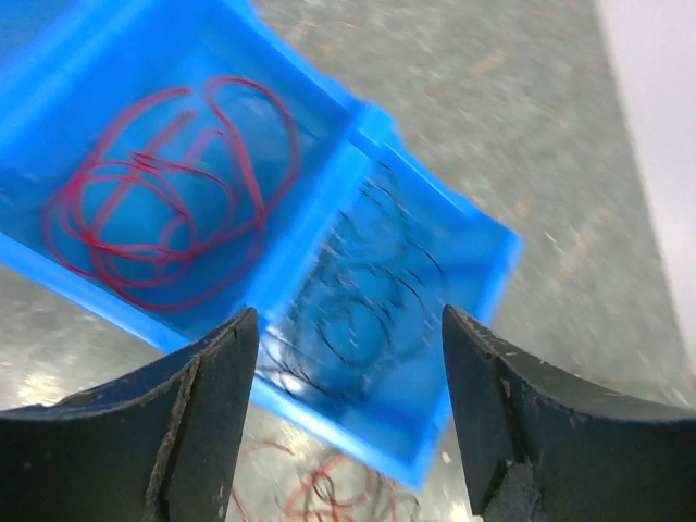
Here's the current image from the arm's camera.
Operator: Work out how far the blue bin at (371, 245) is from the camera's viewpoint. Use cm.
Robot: 39.7
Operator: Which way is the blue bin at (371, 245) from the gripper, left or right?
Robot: right
